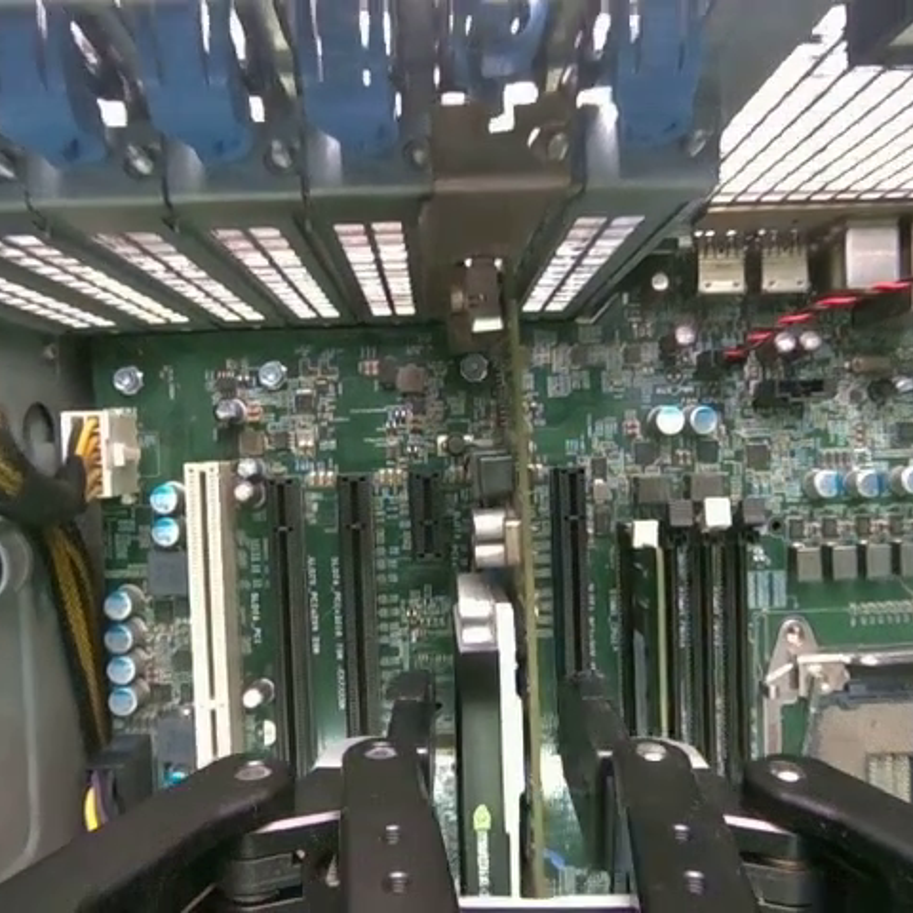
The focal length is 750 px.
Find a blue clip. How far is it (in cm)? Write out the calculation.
Pixel: (331, 78)
Edges: (302, 82), (391, 75)
Apparent span = sqrt((391 - 302)**2 + (82 - 75)**2) = 89 px
True span ~ 1.2 cm
Distance from the camera = focal length * true span / apparent span = 750 * 1.2 / 89 = 10.1 cm
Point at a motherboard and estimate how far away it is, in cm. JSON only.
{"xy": [331, 400], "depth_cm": 21.9}
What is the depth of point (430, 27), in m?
0.097
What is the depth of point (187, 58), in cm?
9.3
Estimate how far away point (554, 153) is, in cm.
11.1
